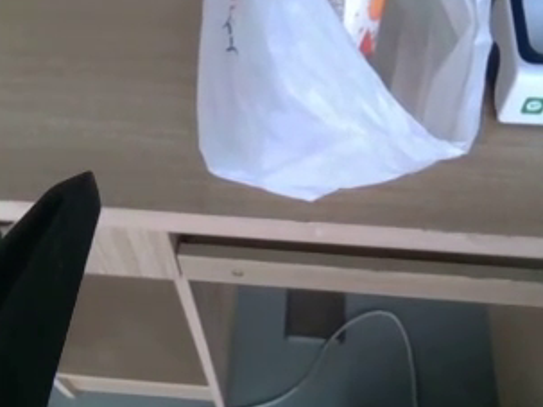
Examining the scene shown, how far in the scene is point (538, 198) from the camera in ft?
1.48

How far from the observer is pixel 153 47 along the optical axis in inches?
21.05

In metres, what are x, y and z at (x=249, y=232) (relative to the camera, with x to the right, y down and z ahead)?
(-0.016, 0.022, 0.441)

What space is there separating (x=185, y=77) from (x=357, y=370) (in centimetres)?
71.9

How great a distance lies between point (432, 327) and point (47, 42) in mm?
852

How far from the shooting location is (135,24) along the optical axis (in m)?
0.55

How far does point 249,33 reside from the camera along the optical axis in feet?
1.24

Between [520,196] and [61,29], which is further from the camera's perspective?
[61,29]

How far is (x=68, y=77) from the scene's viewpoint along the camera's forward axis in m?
0.51

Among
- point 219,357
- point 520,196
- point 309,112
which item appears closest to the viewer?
point 309,112

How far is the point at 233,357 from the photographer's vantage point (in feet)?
3.52

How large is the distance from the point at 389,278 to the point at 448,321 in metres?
0.64

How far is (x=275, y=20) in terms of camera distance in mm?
355

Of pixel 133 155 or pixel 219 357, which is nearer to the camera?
pixel 133 155

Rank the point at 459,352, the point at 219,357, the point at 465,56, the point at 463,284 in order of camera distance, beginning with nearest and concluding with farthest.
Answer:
the point at 465,56 < the point at 463,284 < the point at 219,357 < the point at 459,352

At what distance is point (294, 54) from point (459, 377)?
87.3 centimetres

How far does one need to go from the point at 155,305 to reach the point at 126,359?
0.10 meters

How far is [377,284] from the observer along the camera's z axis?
54.7cm

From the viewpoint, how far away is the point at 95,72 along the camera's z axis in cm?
51.6

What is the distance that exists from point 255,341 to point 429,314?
33.6 centimetres

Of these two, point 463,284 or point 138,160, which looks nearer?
point 138,160

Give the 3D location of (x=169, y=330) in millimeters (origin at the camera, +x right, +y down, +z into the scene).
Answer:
(-171, 215, 982)

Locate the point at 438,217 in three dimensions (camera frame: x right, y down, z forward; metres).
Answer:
(0.123, 0.011, 0.437)
